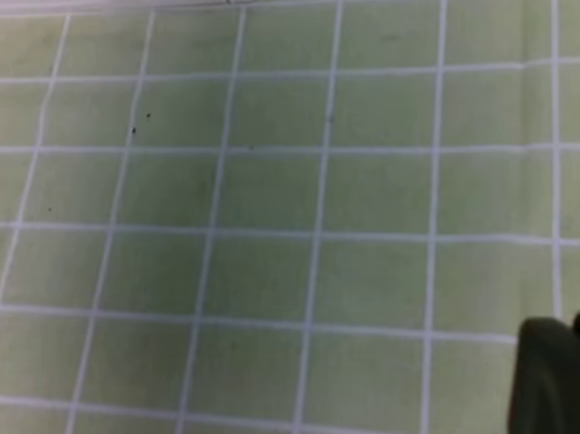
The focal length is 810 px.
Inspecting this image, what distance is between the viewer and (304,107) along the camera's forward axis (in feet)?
1.19

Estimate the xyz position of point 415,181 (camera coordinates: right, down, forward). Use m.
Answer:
(0.052, -0.015, 0.338)

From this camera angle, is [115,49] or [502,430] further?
[115,49]

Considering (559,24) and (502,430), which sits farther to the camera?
(559,24)

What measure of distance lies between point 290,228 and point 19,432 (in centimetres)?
14.0

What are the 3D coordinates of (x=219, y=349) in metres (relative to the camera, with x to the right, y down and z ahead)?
(-0.029, 0.054, 0.329)

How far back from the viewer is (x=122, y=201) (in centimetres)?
36.4

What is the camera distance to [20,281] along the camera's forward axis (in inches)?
14.18

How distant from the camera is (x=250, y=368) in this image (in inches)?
12.74

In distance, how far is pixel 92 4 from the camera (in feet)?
1.33

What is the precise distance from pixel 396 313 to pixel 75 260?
0.14 meters

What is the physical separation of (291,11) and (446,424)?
7.87 inches

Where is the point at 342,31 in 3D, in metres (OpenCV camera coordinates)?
(0.024, -0.085, 0.373)

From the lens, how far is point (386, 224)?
0.33m

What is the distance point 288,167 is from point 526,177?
9.8 centimetres

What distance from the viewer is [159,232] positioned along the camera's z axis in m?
0.35

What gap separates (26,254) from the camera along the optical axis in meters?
0.36

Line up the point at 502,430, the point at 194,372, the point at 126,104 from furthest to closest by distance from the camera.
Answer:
the point at 126,104 → the point at 194,372 → the point at 502,430

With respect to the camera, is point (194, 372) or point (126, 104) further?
point (126, 104)

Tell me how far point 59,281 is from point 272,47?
0.475 feet

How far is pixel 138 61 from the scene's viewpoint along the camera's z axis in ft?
1.28

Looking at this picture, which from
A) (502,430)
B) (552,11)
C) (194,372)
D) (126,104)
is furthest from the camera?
(126,104)

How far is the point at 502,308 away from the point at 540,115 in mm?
83
